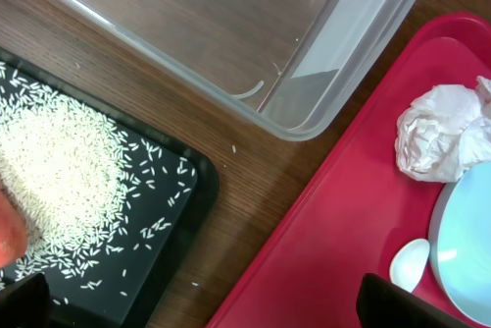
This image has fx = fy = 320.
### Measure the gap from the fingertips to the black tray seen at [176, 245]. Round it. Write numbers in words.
Seven inches.

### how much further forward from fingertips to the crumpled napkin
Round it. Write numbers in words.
Seven inches.

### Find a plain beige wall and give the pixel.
Not visible.

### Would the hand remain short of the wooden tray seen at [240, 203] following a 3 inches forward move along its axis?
Can't see any wooden tray.

